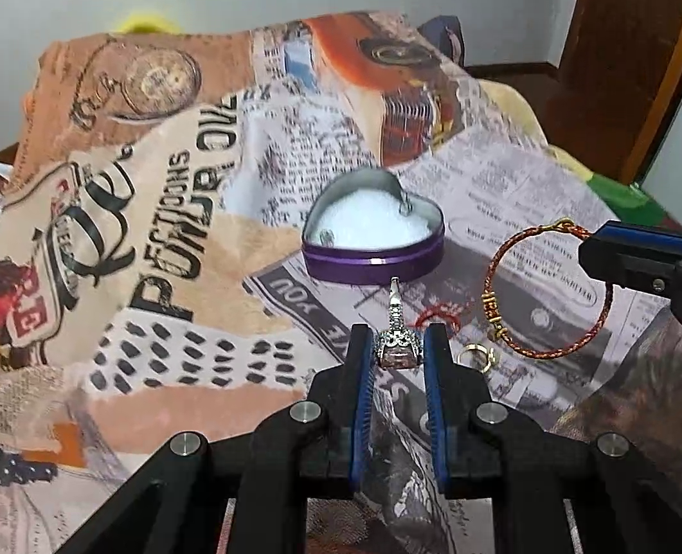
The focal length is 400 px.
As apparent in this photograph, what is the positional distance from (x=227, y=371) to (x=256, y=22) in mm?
1398

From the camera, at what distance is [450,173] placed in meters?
0.349

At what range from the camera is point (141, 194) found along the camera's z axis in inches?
12.93

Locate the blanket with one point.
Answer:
(175, 209)

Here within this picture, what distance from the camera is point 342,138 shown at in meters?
0.370

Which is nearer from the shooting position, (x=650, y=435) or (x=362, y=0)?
(x=650, y=435)

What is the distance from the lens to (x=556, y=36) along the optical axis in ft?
5.454

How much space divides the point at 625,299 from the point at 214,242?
1.000 ft

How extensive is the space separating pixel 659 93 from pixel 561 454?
4.244 feet

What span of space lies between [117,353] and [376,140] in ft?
0.997

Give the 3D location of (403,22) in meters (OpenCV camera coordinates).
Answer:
(0.115, -0.529, 0.696)

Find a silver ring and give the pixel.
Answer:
(398, 342)

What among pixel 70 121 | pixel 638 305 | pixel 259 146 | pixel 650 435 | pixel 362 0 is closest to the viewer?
pixel 650 435

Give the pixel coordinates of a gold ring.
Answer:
[477,357]

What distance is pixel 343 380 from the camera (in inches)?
3.81

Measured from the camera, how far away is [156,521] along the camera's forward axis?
0.173 ft

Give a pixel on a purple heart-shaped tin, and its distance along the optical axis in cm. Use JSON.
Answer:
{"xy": [373, 235], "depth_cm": 28.1}

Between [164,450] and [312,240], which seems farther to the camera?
[312,240]

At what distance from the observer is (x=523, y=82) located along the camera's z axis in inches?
70.16

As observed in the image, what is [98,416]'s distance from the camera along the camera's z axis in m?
0.164

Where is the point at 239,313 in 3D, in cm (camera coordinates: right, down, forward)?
(-6.5, 2.4, 24.6)
